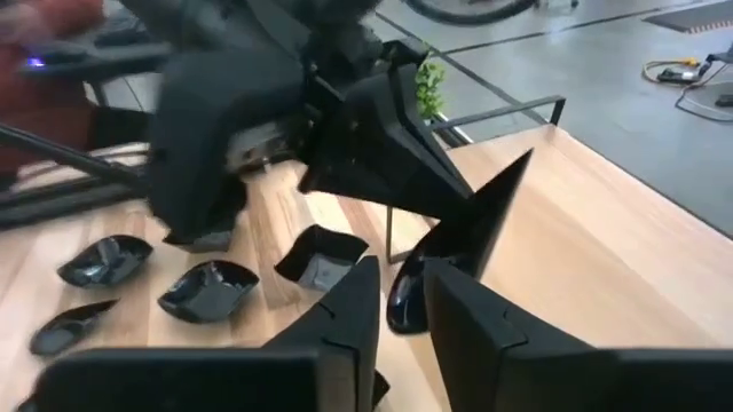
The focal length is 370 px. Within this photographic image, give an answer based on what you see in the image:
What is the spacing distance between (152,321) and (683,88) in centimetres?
383.4

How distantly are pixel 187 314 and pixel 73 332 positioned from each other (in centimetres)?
13.0

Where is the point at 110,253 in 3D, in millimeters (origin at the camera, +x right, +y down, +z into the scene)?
(-330, 59, 478)

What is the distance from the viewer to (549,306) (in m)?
0.242

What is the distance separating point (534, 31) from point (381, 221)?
14.341 feet

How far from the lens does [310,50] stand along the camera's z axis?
152 millimetres

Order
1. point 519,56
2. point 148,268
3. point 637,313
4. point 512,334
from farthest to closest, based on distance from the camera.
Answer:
point 519,56 > point 148,268 > point 637,313 > point 512,334

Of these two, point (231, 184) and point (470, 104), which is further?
point (470, 104)

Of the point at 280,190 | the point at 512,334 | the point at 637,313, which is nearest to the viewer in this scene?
the point at 512,334

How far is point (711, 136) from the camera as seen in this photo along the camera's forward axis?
239.5cm

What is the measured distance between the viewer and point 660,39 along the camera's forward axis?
368.1 centimetres

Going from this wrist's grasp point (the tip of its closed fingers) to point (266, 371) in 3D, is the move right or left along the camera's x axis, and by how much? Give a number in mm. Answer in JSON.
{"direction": "left", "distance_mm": 20}

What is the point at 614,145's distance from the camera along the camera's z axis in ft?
7.796

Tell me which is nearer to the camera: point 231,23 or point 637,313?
point 231,23

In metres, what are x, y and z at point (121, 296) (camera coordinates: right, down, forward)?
(-0.295, 0.107, 0.447)

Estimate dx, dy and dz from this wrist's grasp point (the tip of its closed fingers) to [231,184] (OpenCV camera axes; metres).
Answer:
(-0.067, -0.028, 0.046)

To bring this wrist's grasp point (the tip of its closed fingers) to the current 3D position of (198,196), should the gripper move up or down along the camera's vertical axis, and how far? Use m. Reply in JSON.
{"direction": "up", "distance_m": 0.023}

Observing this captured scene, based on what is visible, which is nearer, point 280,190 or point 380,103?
point 380,103

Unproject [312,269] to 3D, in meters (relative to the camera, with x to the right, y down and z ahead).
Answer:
(-0.066, 0.073, 0.448)

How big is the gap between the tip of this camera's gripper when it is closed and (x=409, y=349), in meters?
0.303

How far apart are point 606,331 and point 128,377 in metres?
0.262

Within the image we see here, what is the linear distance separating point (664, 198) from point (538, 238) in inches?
4.93

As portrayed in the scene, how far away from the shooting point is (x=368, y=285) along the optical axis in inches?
3.33

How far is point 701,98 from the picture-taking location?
2.765 m

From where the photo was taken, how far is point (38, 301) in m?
0.448

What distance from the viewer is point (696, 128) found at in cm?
247.2

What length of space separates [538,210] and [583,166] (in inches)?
3.38
